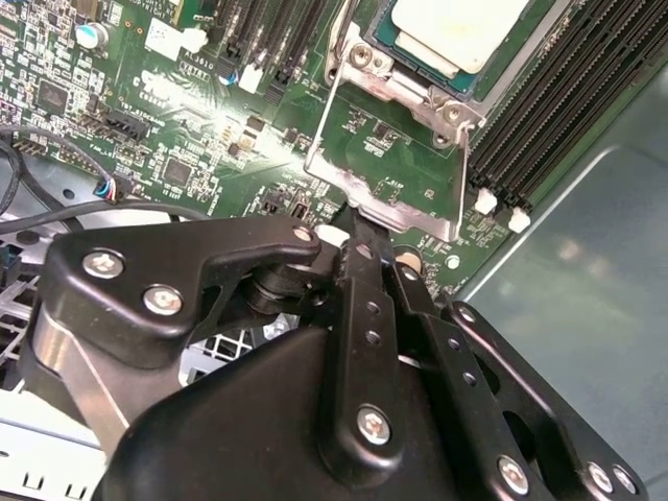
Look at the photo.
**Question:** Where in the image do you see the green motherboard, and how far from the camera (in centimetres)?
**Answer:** (209, 136), 18.6 centimetres

